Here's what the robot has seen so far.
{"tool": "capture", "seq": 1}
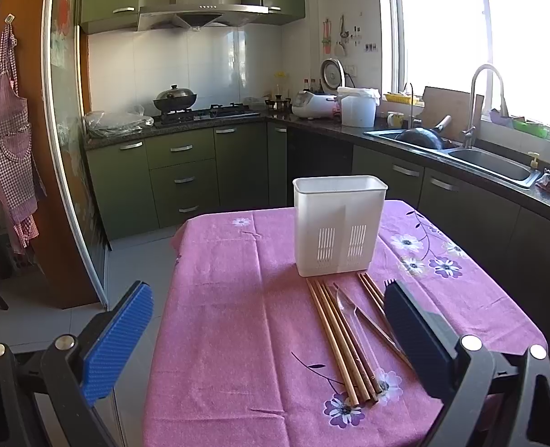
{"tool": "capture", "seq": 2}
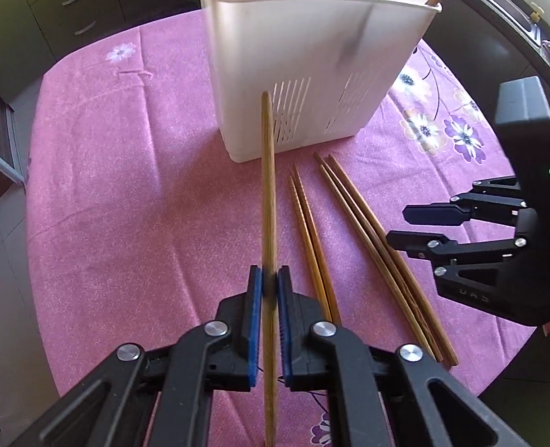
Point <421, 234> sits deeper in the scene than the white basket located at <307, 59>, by 2 inches.
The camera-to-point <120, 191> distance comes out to 9 inches.
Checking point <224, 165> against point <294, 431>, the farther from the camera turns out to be point <224, 165>.
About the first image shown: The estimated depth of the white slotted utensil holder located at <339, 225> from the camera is 17 inches.
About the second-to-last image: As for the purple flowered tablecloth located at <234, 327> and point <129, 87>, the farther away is point <129, 87>.
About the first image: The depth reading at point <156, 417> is 9 inches.
